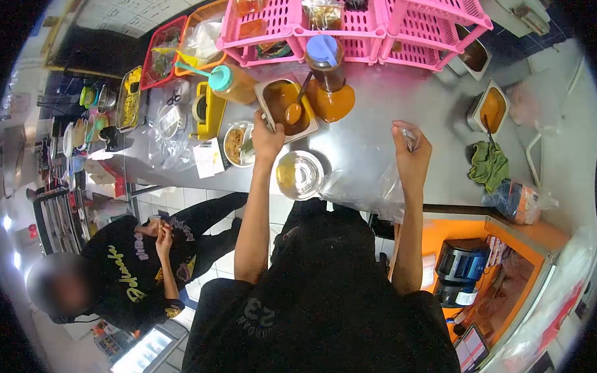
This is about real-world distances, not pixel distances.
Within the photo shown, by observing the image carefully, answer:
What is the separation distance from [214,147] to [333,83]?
393 mm

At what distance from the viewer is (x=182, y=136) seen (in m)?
0.593

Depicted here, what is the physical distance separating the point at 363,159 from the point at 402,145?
55.2cm

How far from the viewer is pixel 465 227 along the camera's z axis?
0.487 m

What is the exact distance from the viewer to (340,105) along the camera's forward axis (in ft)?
1.742

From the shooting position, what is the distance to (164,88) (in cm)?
57.6

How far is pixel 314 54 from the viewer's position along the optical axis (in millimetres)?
326

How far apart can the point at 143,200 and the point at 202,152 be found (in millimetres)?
2074

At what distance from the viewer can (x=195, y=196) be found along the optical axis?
1699 mm

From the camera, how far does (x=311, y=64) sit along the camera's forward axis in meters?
0.359

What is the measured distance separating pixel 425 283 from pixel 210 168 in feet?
2.694

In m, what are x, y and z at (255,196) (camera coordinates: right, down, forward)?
(-0.084, 0.019, 0.389)

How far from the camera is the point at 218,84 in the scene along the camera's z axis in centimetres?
37.5

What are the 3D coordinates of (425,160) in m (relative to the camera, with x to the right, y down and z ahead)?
(0.219, -0.046, 0.300)

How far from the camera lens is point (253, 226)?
1.231 feet

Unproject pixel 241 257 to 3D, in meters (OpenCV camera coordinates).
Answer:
(-0.110, 0.137, 0.363)

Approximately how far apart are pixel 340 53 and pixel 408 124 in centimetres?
19.5
